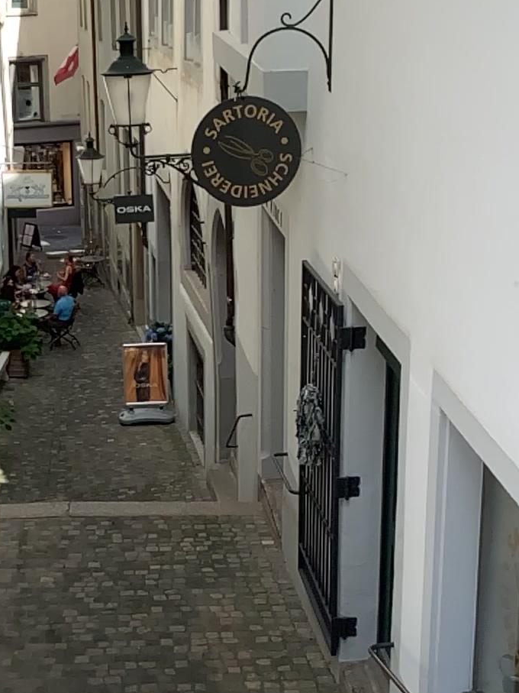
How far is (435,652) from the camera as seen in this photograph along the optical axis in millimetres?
5009

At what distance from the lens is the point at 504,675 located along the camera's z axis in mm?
4530

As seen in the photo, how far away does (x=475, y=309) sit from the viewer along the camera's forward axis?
410 cm

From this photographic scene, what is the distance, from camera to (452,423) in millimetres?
4599

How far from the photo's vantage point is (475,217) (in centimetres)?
404
